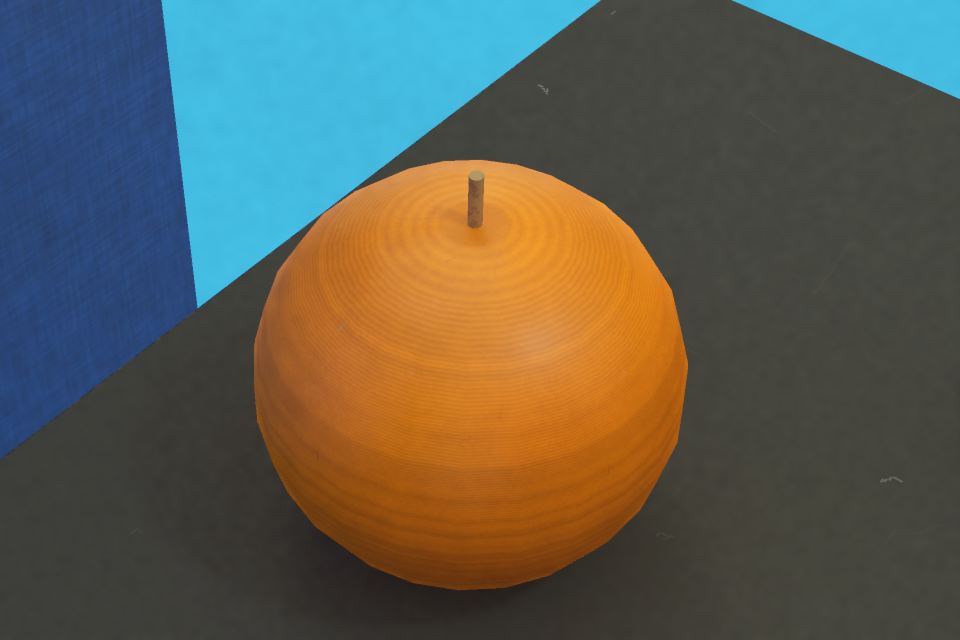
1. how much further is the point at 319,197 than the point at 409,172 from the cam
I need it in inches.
Looks like 49.8 in.
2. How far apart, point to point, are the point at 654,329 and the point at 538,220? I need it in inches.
1.0 in or so.
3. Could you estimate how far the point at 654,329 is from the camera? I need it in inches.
Roughly 11.7 in.
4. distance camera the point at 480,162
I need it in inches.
Roughly 12.3 in from the viewpoint.
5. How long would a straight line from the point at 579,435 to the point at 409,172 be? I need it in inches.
That's roughly 2.3 in.
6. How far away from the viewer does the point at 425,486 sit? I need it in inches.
Looks like 11.2 in.
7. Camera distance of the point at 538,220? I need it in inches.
11.6 in.
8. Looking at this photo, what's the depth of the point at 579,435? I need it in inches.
It's about 11.2 in away.
